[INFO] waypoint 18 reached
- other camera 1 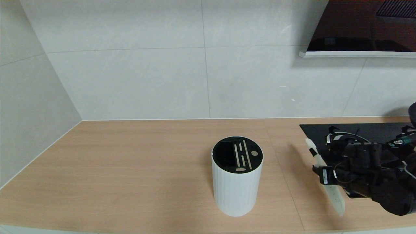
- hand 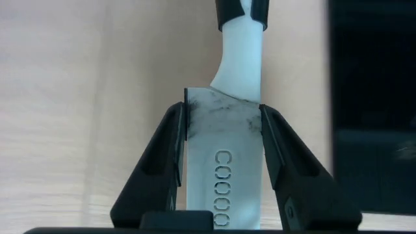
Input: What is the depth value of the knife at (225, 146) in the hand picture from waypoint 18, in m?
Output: 0.119
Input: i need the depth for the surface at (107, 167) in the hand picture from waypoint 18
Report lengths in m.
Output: 0.172
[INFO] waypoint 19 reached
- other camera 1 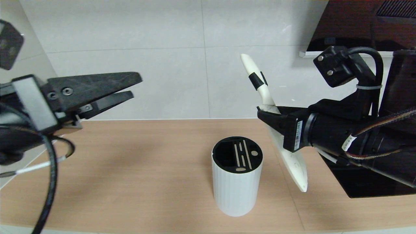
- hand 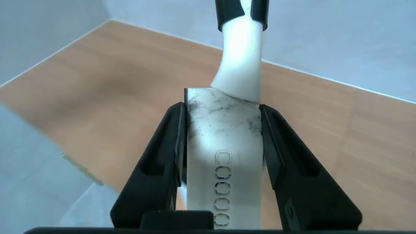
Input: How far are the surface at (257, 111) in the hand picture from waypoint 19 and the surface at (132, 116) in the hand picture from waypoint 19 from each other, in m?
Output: 0.577
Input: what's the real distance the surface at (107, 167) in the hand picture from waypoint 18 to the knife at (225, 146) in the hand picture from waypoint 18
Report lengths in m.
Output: 0.108
